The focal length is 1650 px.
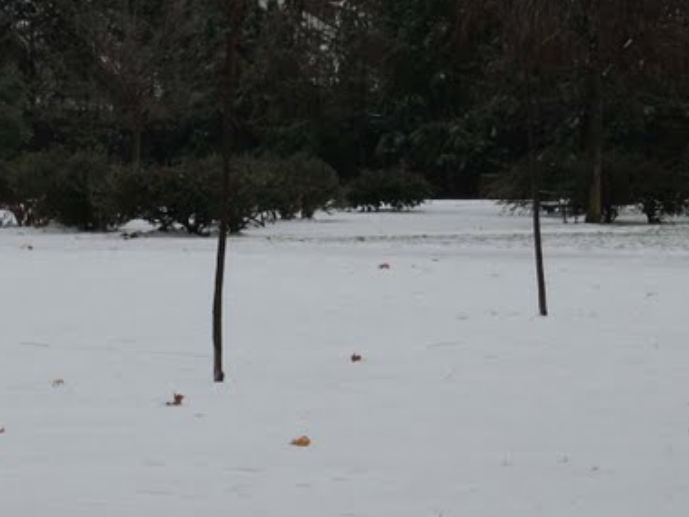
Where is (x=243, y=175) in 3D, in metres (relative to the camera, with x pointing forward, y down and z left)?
(32.54, -1.64, 1.98)

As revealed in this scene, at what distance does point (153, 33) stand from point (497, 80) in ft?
41.5

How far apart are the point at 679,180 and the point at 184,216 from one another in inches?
451

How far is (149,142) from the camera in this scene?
2249 inches

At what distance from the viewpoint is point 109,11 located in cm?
5237

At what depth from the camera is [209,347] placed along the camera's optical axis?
1212 centimetres

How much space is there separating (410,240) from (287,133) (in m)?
25.3

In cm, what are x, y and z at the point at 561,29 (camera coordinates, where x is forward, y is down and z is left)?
(3457, -471, -445)

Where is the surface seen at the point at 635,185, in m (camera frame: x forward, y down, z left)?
(36.61, -1.58, -6.33)

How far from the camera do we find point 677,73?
39831mm

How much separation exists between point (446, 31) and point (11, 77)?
17.8 metres

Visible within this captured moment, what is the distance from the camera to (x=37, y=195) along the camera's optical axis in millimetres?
34155

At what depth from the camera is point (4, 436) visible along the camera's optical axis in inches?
319

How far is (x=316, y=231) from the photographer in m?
33.9

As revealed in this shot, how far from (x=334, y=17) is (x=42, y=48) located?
14.2 m

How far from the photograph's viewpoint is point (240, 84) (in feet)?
162

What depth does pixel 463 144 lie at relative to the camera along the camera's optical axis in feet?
171
